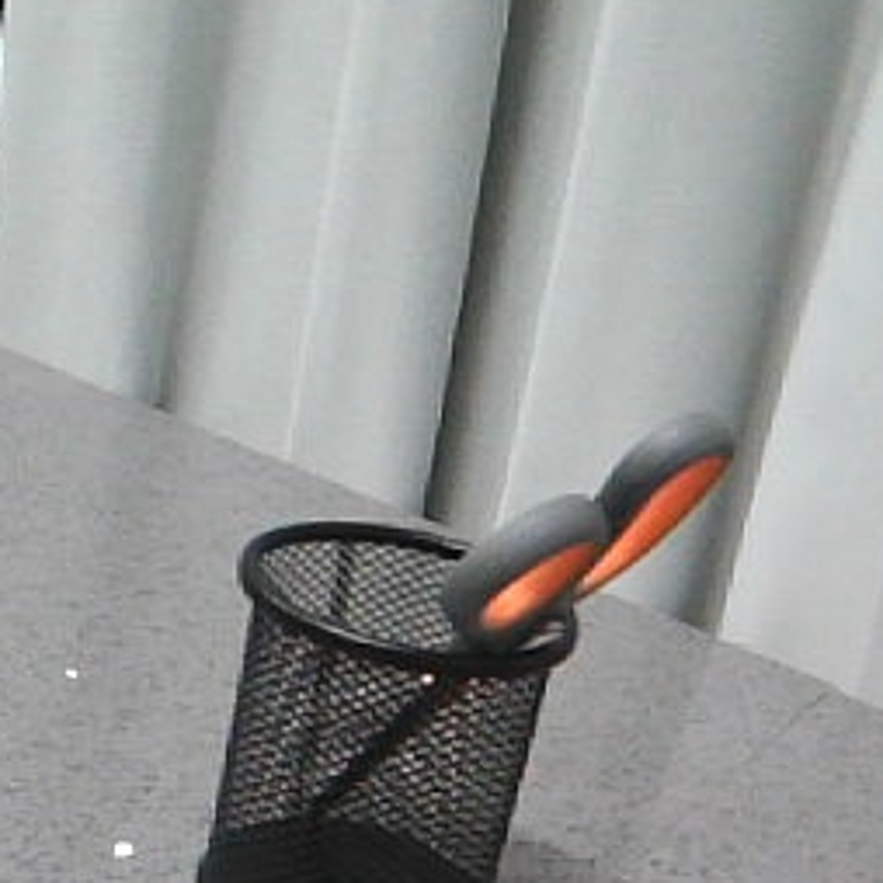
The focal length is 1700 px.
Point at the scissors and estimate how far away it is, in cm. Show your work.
Pixel: (568, 544)
Endpoints: (452, 623), (731, 434)
Span in pixels = sqrt((731 - 452)^2 + (623 - 434)^2) = 337 px
Actual span: about 7.7 cm
Distance from the camera = focal length * actual span / span in pixels = 1700 * 7.7 / 337 = 38.8 cm
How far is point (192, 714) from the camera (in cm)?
55.8
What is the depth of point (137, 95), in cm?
80.5
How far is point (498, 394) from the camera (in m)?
0.79
